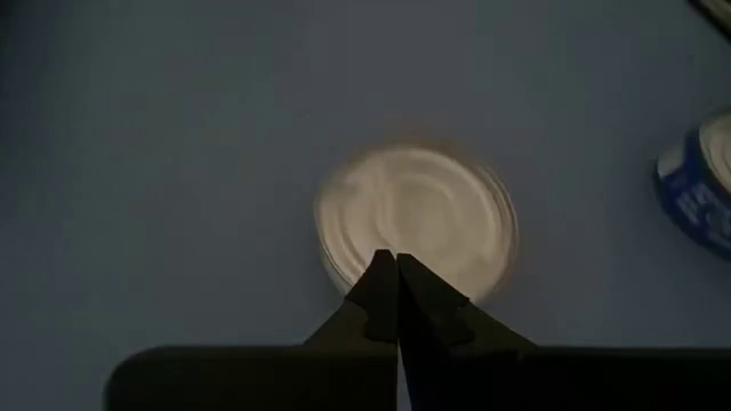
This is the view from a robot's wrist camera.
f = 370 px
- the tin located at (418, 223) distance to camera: 6.2 in
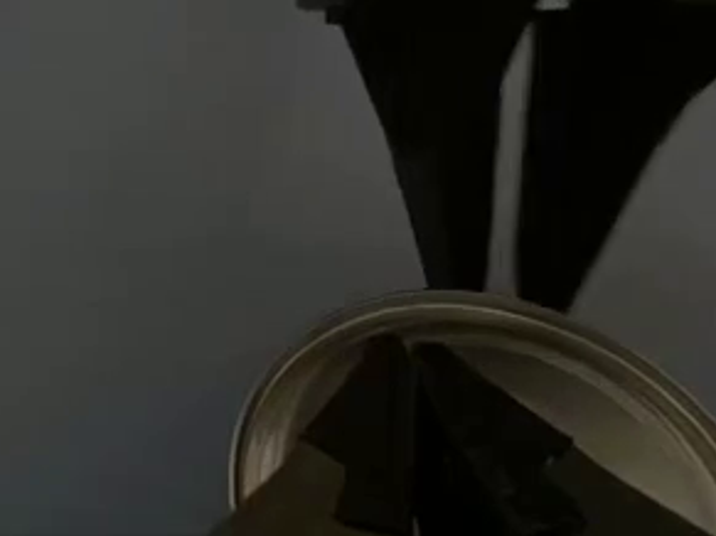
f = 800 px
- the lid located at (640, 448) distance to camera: 5.1 in
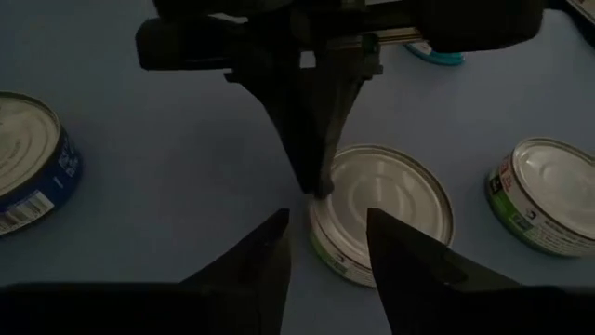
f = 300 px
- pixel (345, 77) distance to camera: 5.3 in
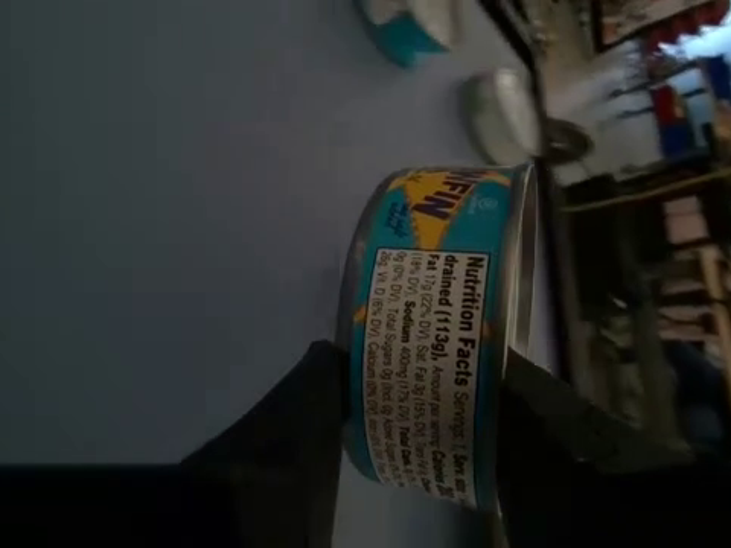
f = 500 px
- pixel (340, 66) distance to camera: 11.6 in
